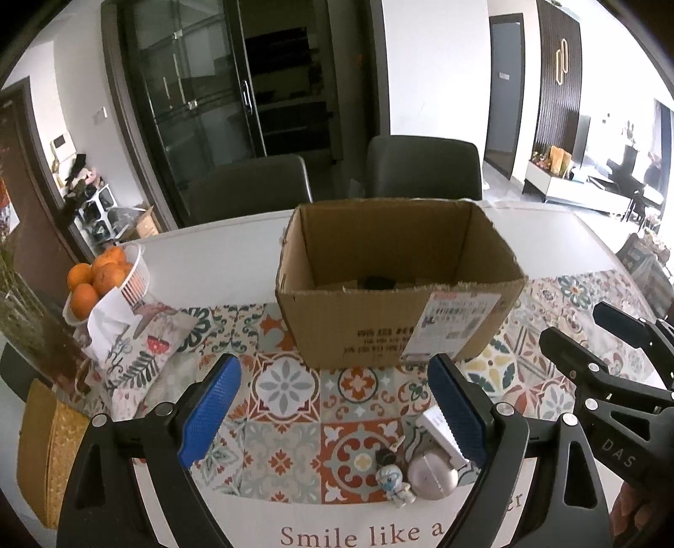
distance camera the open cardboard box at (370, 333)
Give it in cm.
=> 25.1 centimeters
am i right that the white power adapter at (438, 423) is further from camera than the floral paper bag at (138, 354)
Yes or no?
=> no
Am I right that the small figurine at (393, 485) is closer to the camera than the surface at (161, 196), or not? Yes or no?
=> yes
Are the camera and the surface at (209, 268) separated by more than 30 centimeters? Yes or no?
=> yes
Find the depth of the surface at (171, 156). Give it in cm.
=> 128.7 centimeters
